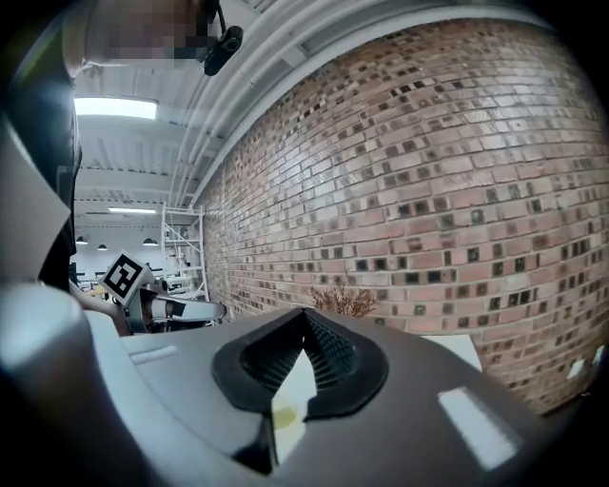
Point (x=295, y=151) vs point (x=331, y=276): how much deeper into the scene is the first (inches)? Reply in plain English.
by 4.9 in
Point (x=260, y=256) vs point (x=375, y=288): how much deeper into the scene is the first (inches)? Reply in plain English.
by 18.2 in
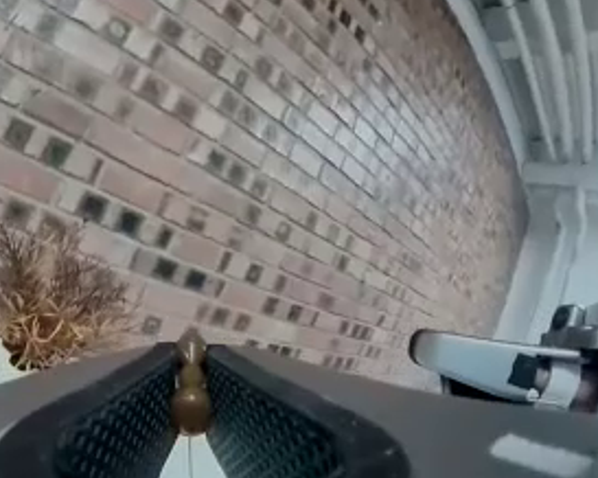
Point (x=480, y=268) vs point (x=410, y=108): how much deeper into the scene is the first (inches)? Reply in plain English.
by 37.8 in
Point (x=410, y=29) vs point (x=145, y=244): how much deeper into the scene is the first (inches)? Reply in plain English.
by 19.6 in
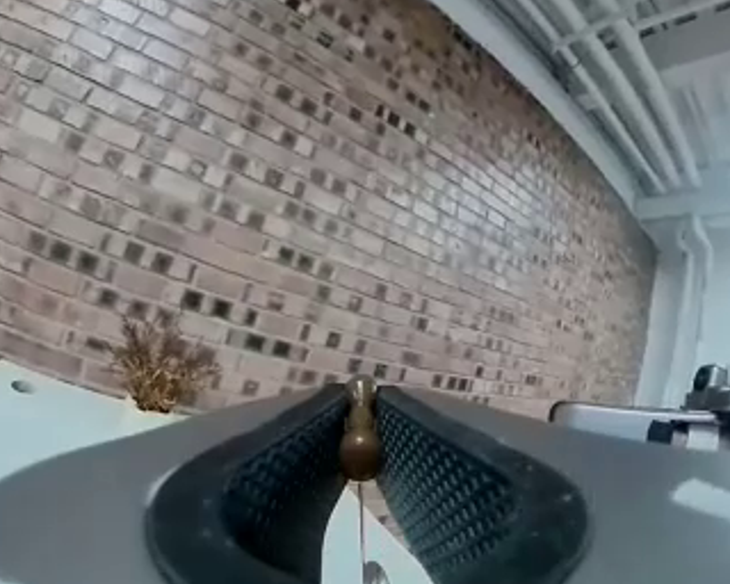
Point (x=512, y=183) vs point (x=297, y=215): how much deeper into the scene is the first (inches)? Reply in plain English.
by 18.6 in
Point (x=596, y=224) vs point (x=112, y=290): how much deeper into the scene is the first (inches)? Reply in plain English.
by 45.9 in
